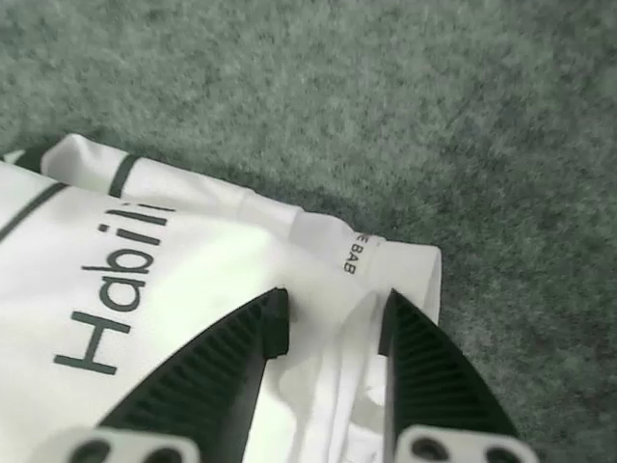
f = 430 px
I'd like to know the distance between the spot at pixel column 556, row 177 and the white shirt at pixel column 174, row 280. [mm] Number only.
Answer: 131
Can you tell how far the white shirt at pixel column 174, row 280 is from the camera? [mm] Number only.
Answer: 131
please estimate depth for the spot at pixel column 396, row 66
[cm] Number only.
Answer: 14.8
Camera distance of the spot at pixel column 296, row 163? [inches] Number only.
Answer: 6.0
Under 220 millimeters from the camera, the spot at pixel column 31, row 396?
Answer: yep
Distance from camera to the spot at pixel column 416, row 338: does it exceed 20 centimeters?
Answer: nope
